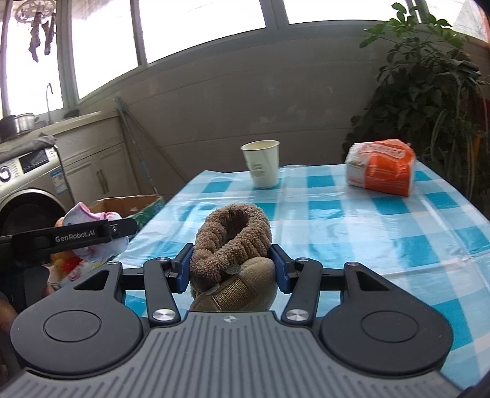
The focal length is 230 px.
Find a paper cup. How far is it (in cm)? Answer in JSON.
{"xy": [261, 155], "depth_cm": 42.8}
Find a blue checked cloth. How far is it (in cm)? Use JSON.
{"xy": [427, 242], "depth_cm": 22.0}
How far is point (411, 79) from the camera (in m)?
0.546
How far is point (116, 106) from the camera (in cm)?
123.3
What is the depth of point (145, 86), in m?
1.125
